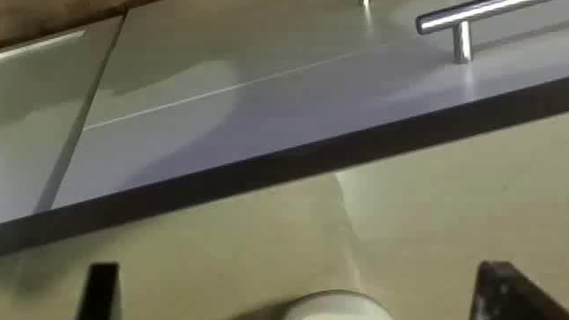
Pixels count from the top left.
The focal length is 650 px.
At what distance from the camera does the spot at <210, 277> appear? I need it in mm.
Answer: Around 312 millimeters
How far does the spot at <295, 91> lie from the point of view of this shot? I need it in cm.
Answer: Around 44.1 centimeters
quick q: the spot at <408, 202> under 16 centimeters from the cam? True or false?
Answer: False
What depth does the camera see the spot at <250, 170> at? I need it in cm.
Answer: Around 32.0 centimeters
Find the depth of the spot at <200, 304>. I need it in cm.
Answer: Around 31.7 centimeters
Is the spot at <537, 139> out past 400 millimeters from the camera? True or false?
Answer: False
